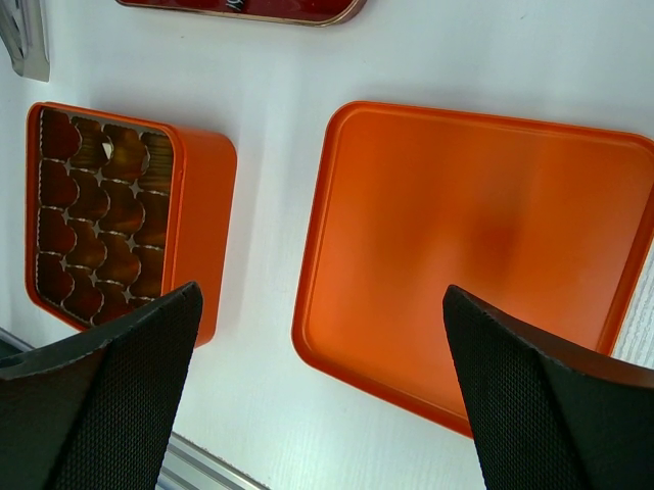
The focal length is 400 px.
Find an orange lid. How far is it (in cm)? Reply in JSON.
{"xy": [525, 213], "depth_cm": 22.0}
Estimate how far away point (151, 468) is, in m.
0.109
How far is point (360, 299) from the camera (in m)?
0.274
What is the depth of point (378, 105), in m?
0.248
